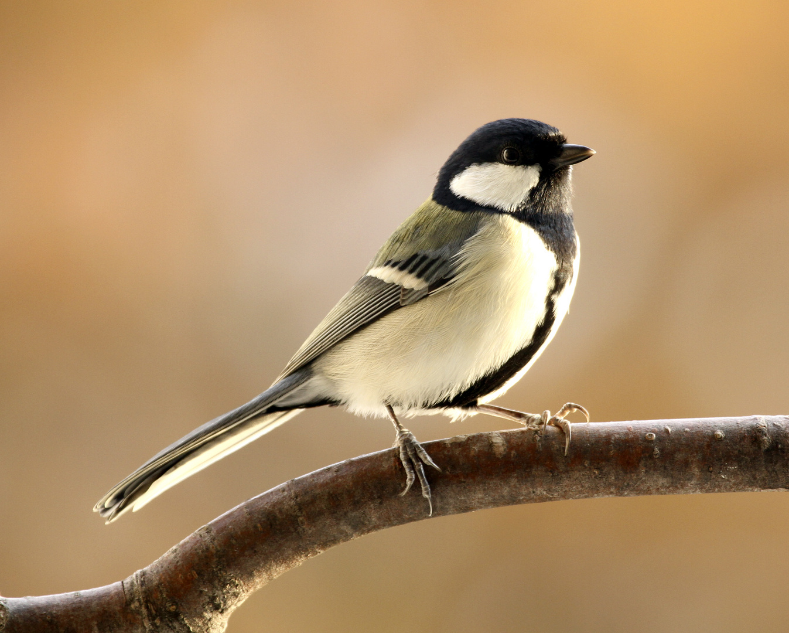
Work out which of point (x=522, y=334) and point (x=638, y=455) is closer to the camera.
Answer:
Point (x=638, y=455)
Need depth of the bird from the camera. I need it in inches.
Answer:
8.3 inches
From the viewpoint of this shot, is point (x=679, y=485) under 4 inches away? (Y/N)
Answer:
N
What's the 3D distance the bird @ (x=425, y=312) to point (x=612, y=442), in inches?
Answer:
2.0 inches
